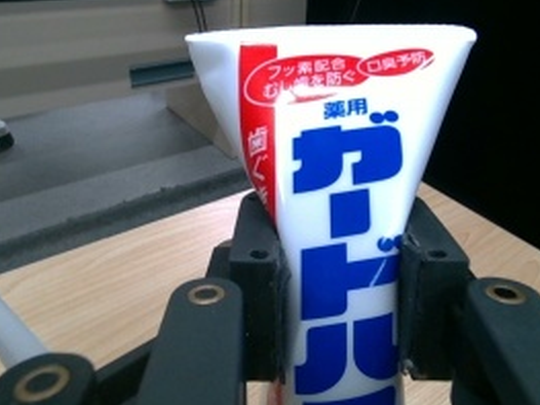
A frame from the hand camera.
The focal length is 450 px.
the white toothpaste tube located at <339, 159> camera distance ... 3.2 inches
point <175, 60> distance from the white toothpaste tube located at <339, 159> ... 54.0 inches
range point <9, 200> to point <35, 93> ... 15.0 inches
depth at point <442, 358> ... 3.2 inches
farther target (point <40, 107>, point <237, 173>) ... point <237, 173>
